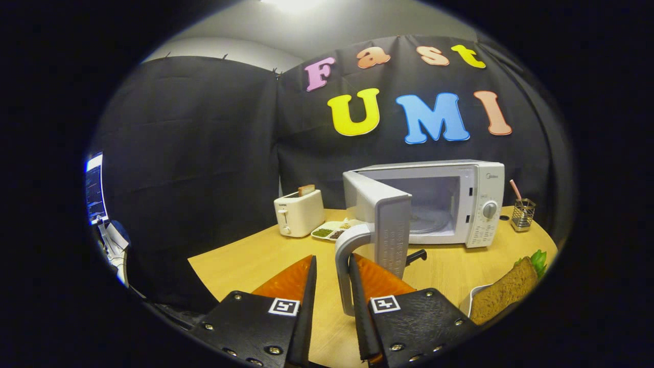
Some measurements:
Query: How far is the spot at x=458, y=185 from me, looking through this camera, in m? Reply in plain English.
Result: 0.331 metres, roughly.
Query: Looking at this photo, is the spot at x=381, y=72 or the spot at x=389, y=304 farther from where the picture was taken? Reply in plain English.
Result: The farther one is the spot at x=381, y=72.
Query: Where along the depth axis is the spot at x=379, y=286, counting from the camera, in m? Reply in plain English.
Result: Estimated at 0.086 metres.
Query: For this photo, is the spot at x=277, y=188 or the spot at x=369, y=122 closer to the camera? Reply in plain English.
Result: The spot at x=369, y=122 is the nearer one.
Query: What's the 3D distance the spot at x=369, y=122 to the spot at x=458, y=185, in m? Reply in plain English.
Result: Best guess: 0.638 metres.
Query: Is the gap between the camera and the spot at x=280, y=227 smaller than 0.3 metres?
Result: no
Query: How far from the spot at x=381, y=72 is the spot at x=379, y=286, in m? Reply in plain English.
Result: My estimate is 1.076 metres.
